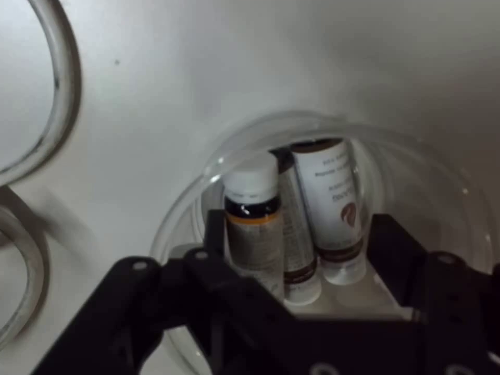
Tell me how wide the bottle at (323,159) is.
2.2 cm

